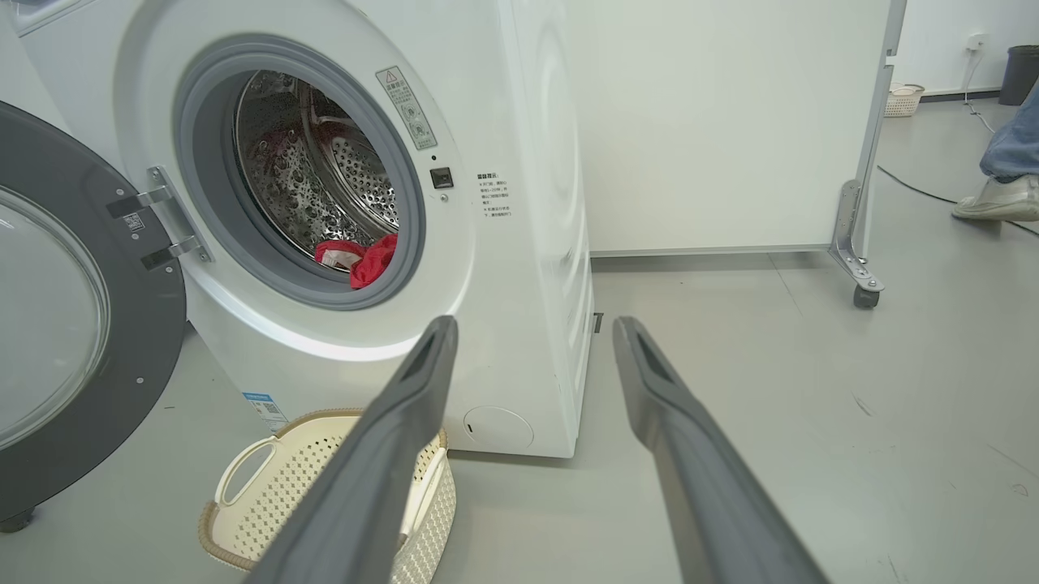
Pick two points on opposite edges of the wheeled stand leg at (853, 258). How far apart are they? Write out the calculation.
Actual size ~ 25.5 cm
Endpoints: (840, 197), (864, 307)
Size in the image = sqrt((864 - 840)**2 + (307 - 197)**2) = 113 px
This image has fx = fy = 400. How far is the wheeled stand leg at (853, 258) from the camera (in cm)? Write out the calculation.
Depth = focal length * actual size / size in the image = 400 * 25.5 / 113 = 90.3 cm
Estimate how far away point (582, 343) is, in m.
0.729
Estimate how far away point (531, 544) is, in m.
0.550
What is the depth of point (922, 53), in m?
2.003
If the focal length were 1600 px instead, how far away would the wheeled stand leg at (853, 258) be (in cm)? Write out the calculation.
Depth = focal length * actual size / size in the image = 1600 * 25.5 / 113 = 361.1 cm
